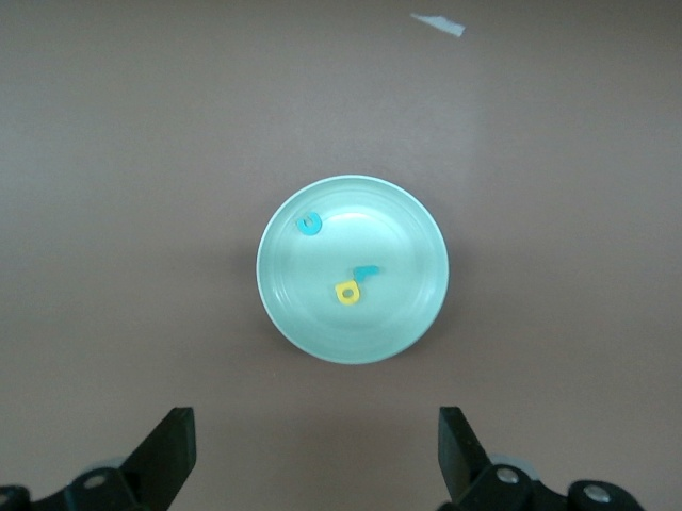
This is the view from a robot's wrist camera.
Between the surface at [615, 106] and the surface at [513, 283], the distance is 206mm.
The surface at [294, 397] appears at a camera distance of 477mm.
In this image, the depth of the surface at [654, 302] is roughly 445mm.
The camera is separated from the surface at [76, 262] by 462mm.
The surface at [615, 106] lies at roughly 416mm from the camera.
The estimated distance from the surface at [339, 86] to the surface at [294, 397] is 346mm.
